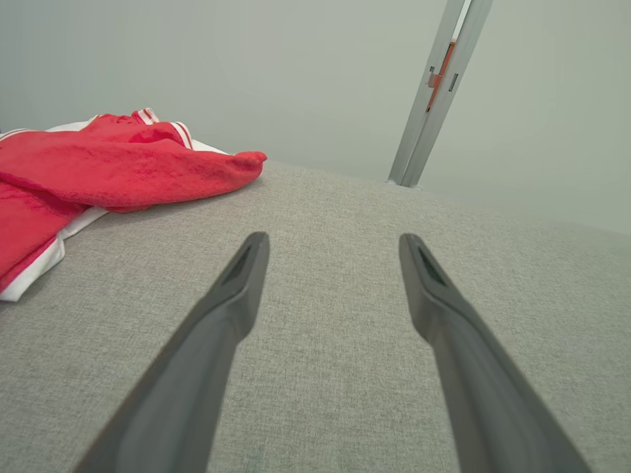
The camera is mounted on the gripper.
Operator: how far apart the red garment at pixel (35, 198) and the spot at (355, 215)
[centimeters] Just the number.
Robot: 28.4
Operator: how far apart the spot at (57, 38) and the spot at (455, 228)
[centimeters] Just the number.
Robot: 84.4
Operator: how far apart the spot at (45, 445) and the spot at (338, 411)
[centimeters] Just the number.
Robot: 15.2
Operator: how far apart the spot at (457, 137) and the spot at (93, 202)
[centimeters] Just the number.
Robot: 69.4
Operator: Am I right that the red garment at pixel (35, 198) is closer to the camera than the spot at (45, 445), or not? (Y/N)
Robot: N
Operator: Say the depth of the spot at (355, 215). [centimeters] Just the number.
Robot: 35.7
